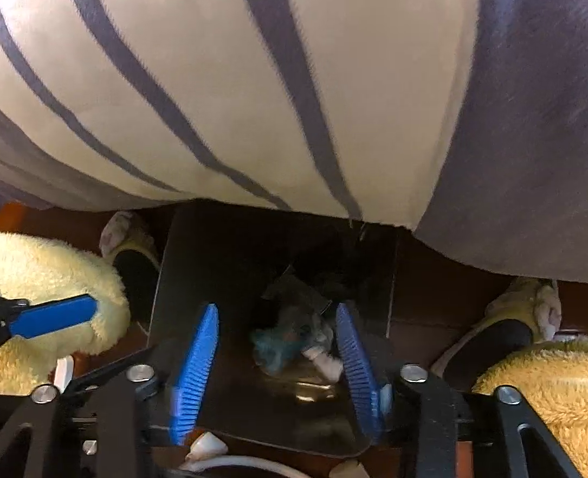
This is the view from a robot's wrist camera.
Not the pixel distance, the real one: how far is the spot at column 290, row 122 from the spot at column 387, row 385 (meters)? 0.081 m
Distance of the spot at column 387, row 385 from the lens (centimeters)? 7.6 cm
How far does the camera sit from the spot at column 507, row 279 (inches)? 15.8 in
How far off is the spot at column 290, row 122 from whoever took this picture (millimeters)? 100 mm
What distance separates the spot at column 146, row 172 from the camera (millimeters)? 161 mm
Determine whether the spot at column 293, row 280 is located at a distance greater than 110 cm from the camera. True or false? false
